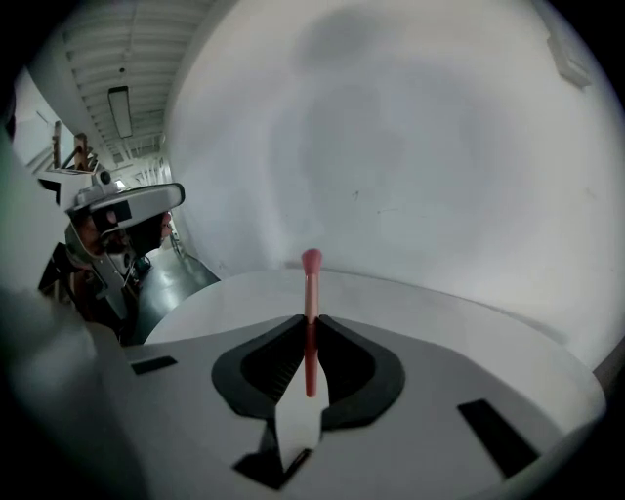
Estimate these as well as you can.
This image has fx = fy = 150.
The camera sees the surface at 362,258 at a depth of 0.388 metres.
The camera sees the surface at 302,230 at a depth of 0.478 metres.
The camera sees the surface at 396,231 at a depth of 0.307 metres.
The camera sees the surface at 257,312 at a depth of 0.316 metres.
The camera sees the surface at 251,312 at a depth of 0.316 metres.
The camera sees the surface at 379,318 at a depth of 0.278 metres.
